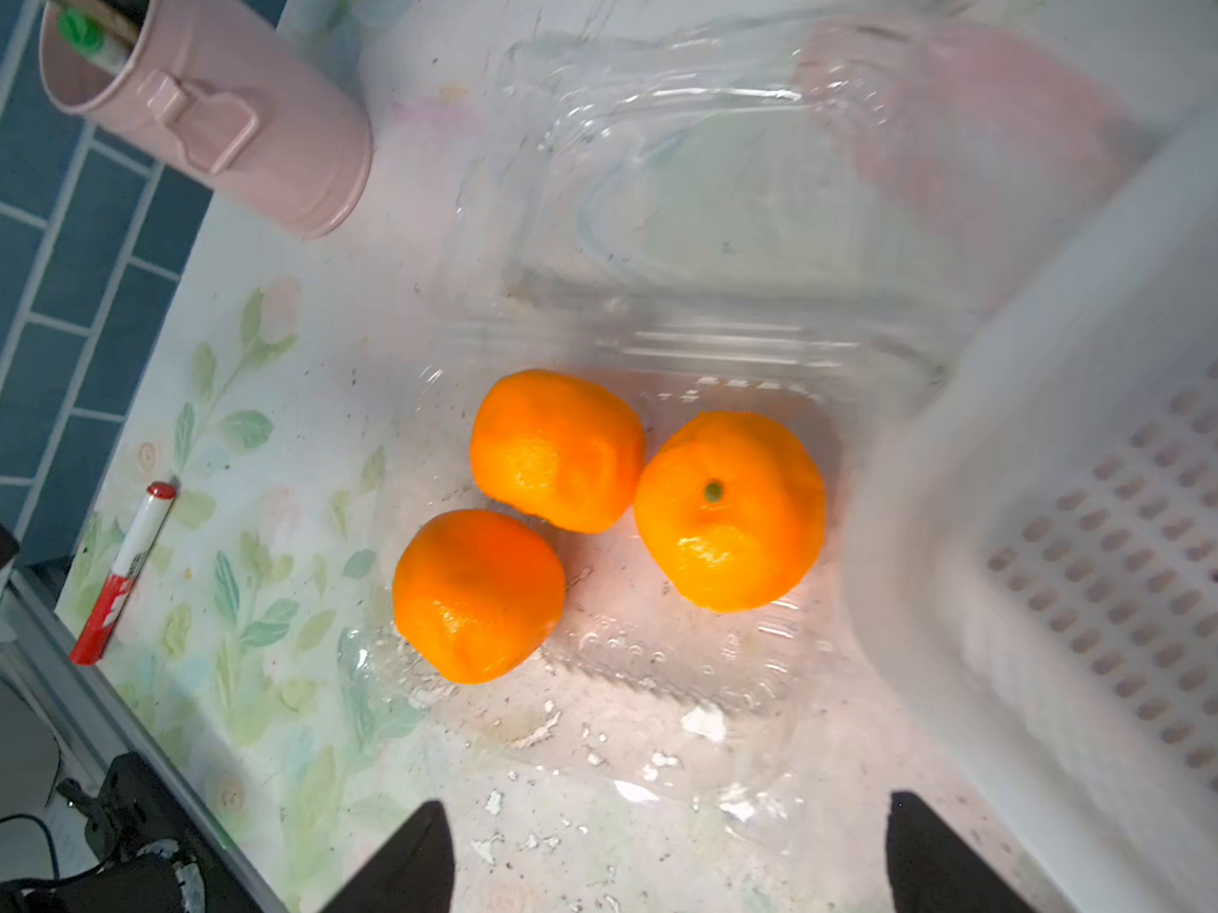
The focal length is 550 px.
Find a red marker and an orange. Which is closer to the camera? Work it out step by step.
Red marker: at (161, 494), depth ≈ 39.2 cm
Orange: at (731, 494), depth ≈ 20.5 cm
Compare the depths: 20.5 < 39.2
Closer to the camera: orange
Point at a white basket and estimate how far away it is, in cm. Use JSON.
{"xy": [1139, 548], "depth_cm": 20.7}
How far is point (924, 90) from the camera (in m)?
0.25
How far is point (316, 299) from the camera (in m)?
0.37
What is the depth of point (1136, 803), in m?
0.20
